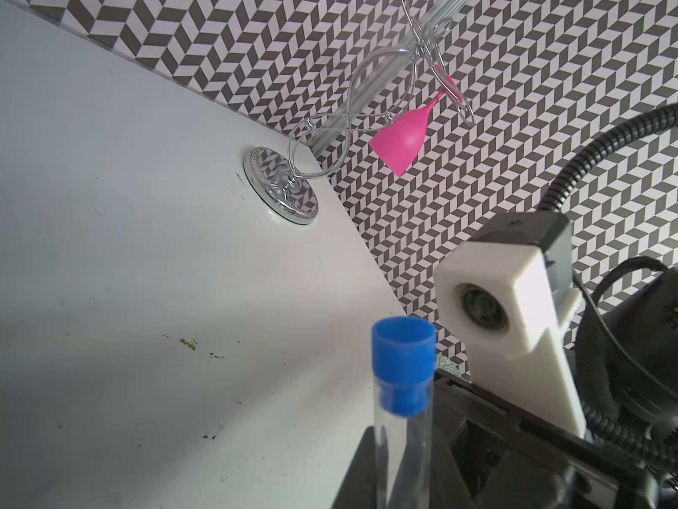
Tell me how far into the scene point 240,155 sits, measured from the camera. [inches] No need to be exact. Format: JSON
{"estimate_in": 21}

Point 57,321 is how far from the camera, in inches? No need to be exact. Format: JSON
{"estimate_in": 9}

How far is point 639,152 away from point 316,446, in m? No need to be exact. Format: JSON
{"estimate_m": 0.74}

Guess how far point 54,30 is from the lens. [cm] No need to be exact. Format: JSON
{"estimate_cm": 39}

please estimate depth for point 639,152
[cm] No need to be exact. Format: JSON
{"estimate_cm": 47}

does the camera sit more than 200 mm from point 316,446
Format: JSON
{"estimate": true}

